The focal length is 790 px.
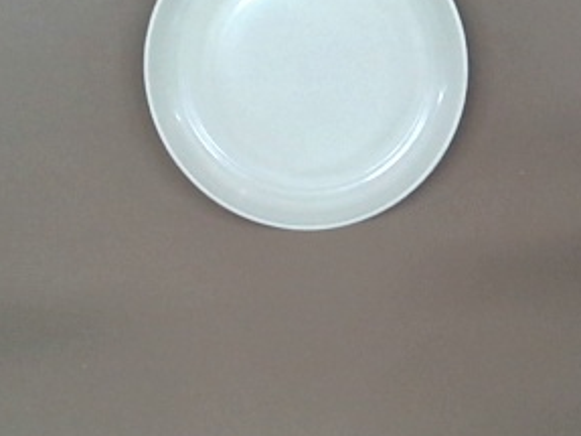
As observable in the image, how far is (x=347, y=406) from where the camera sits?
0.569m

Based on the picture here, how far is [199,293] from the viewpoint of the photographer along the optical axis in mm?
553

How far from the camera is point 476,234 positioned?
525 millimetres

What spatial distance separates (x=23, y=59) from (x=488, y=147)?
1.011 ft

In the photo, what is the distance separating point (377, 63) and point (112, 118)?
17.7cm

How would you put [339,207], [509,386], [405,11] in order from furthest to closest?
1. [509,386]
2. [339,207]
3. [405,11]

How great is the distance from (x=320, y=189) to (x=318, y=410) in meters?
0.168

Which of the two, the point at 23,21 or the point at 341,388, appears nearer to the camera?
the point at 23,21

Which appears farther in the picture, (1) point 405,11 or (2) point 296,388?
(2) point 296,388

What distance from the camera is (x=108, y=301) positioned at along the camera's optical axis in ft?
1.840

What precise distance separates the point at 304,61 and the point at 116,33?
0.122 metres

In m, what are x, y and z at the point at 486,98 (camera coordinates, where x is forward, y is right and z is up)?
(0.499, 0.127, 0.077)

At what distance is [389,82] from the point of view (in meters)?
0.495

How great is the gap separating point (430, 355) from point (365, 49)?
0.719 ft

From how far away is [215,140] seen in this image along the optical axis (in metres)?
0.511

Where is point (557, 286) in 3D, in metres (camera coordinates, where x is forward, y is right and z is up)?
(0.531, 0.185, -0.048)

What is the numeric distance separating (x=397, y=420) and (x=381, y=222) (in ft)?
0.497

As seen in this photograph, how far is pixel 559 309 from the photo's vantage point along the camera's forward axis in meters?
0.535

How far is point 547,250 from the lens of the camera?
0.524 m

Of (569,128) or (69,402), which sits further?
(69,402)

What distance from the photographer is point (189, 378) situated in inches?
22.55

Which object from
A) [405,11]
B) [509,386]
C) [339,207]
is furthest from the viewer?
[509,386]

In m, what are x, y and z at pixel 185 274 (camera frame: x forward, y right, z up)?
(0.550, -0.072, -0.039)
